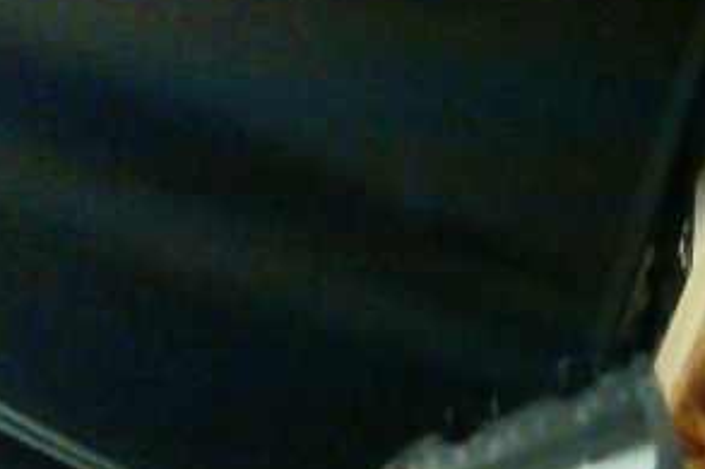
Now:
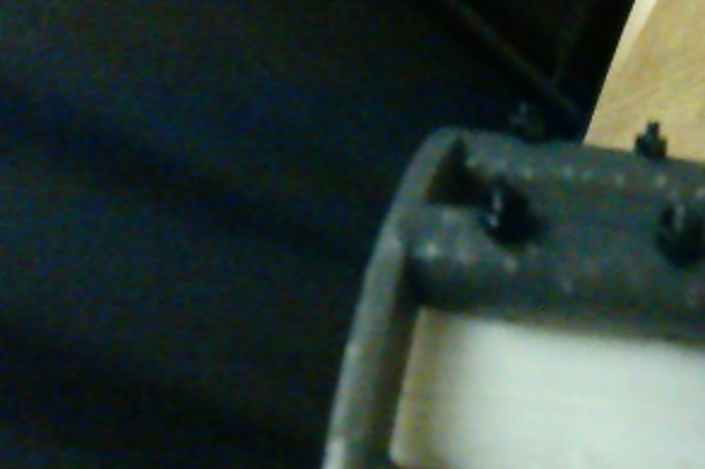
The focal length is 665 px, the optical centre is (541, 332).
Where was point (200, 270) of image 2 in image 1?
[401, 2]
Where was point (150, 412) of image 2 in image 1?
[362, 178]
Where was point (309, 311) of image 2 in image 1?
[527, 52]
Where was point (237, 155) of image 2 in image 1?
out of view
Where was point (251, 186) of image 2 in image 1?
out of view
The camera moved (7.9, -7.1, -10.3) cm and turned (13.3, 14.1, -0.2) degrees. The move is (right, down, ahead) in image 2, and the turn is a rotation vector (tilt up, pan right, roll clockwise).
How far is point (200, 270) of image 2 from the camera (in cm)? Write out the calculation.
Match in image 1: (401, 2)
Lens distortion: small
With the camera's turn undone = (401, 2) rotated by (-13.3, -14.1, 0.2) degrees = (238, 159)
Parallax in y = 159 - 270 = -111 px
Pixels from centre = 159 - 332 = -173 px
Depth = (focal length * move down - pixels from centre * move ahead) / parallax = (665 * (-7.1) - (-173) * (-10.3)) / (-111) = (-4721.5 - 1781.9) / (-111) = -6503.4 / (-111) = 58.6 cm
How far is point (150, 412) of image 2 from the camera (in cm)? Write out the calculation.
Match in image 1: (362, 178)
Lens distortion: small
With the camera's turn undone = (362, 178) rotated by (-13.3, -14.1, 0.2) degrees = (178, 327)
Parallax in y = 327 - 412 = -85 px
Pixels from centre = 327 - 332 = -5 px
Depth = (focal length * move down - pixels from centre * move ahead) / parallax = (665 * (-7.1) - (-5) * (-10.3)) / (-85) = (-4721.5 - 51.5) / (-85) = -4773 / (-85) = 56.2 cm
